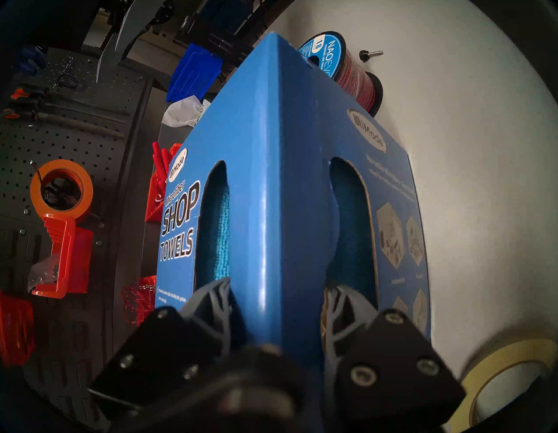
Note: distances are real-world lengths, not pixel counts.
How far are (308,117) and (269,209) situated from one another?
0.054 meters

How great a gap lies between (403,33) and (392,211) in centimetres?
26.3

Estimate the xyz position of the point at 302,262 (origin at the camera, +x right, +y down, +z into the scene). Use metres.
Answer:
(0.009, 0.018, 0.083)

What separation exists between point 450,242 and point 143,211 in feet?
1.712

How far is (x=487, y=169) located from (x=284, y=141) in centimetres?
19.5

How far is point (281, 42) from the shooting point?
0.101 meters

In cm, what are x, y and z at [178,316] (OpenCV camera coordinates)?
(-3.7, 3.7, 7.4)

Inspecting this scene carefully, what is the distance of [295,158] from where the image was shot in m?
0.090

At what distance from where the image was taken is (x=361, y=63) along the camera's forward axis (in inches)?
10.81

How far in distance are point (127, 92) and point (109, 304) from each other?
1.654 feet

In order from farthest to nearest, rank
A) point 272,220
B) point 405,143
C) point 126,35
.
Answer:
point 405,143 → point 126,35 → point 272,220

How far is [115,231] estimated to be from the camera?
1.288 feet

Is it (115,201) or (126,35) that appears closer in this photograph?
(126,35)

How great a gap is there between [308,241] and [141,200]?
47.5cm

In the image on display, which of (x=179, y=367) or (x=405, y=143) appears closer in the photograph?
(x=179, y=367)

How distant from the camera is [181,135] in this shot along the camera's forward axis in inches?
20.65

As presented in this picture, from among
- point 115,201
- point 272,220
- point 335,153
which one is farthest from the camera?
point 115,201

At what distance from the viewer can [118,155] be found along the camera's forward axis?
0.431 meters

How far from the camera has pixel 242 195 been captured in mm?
93

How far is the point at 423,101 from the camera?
207 millimetres

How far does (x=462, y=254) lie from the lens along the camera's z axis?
0.166 meters

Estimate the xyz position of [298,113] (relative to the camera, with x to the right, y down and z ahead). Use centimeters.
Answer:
(0.9, -4.8, 9.7)

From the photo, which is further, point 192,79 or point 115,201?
point 192,79
